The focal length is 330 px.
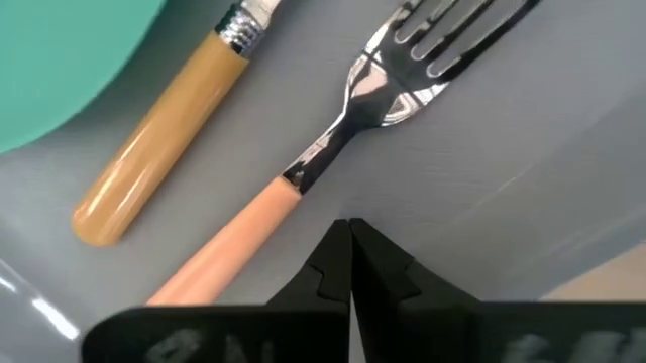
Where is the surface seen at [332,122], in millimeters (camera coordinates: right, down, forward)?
(4, -19, 104)

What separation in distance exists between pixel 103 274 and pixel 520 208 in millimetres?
163

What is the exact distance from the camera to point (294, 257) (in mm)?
120

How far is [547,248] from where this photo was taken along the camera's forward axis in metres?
0.103

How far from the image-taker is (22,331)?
0.524 ft

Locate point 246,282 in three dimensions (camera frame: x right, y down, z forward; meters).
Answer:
(-0.029, 0.040, 0.127)

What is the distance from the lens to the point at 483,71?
3.59 inches

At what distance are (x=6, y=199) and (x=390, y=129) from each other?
0.158 m

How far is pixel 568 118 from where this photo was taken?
3.54 inches

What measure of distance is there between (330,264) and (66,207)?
12.1cm

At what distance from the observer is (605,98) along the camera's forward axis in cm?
8.6

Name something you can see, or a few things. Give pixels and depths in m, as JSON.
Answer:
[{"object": "fork", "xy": [303, 170], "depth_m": 0.103}]

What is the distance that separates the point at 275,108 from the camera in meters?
0.106

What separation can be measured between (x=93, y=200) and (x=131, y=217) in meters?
0.014

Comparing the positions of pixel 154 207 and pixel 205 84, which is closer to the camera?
pixel 205 84

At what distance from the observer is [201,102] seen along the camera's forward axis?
3.99 inches

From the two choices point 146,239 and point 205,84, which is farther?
point 146,239

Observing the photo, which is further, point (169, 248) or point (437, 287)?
point (169, 248)
